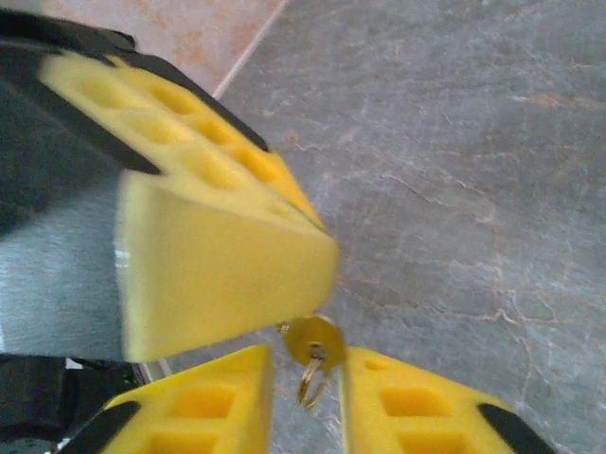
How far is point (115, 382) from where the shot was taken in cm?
37.1

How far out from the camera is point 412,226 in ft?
0.97

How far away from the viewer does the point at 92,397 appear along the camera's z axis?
1.136ft

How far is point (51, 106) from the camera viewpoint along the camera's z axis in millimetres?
52

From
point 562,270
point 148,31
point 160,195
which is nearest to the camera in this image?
point 160,195

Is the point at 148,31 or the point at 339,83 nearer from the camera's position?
the point at 339,83

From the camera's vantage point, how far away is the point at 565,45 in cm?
27.9

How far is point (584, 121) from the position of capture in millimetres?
253

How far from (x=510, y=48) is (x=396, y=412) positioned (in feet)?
1.09

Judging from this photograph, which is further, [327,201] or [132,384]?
[132,384]

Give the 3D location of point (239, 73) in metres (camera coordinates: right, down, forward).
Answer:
(-0.095, -0.211, 0.516)

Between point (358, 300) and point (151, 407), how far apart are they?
0.25 m

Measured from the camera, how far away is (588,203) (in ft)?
0.77

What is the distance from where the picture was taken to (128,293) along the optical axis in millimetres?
57

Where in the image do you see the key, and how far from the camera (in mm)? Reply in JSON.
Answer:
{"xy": [315, 340], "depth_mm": 84}

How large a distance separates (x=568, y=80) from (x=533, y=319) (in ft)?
0.58

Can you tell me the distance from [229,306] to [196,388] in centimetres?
1.9

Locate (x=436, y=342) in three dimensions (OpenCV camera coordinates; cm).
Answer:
(9.0, 8.2, 25.4)
